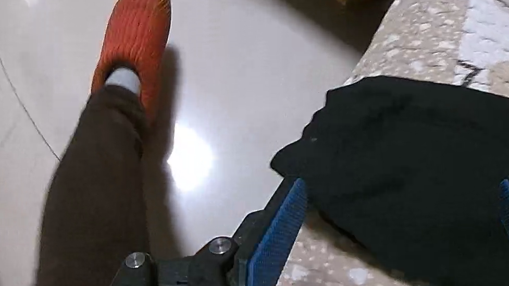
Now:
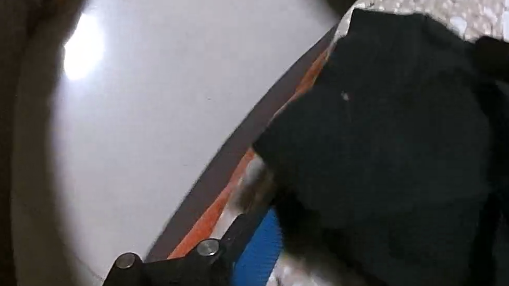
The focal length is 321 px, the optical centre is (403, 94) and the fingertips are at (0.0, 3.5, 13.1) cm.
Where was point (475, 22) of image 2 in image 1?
[430, 58]
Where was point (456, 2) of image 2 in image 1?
[415, 49]
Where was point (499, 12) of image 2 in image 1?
[458, 38]
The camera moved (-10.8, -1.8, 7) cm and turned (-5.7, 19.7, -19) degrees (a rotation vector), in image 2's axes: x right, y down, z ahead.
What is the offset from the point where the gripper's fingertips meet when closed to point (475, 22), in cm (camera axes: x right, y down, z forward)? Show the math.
Match in image 1: (430, 58)
Lens distortion: small
Without the rotation = (430, 58) rotated by (5.7, -19.7, 19) degrees = (336, 17)
Shift in x = 336 − 475 = -139 px
Pixels from centre = 336 − 403 = -67 px
Depth = (focal length × move right − pixels from centre × move ahead) / shift = (321 × (-10.8) − (-67) × 7) / (-139) = (-3466.8 − (-469)) / (-139) = -2997.8 / (-139) = 21.6 cm
Right of the camera ≈ 5.0 cm
Down from the camera ≈ -5.0 cm
Offset = (right, down, depth) − fingertips = (5.0, -5.0, 21.6) − (0.0, 3.5, 13.1) = (5.0, -8.5, 8.5) cm
Between the fingers? no
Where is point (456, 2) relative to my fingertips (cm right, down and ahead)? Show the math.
Match in image 1: (415, 49)
Lens distortion: small
Without the rotation = (415, 49) rotated by (5.7, -19.7, 19) degrees = (323, 2)
Shift in x = 323 − 456 = -133 px
Pixels from centre = 323 − 403 = -80 px
Depth = (focal length × move right − pixels from centre × move ahead) / shift = (321 × (-10.8) − (-80) × 7) / (-133) = (-3466.8 − (-560)) / (-133) = -2906.8 / (-133) = 21.9 cm
Right of the camera ≈ 3.8 cm
Down from the camera ≈ -6.5 cm
Offset = (right, down, depth) − fingertips = (3.8, -6.5, 21.9) − (0.0, 3.5, 13.1) = (3.8, -10.0, 8.8) cm
Between the fingers? no
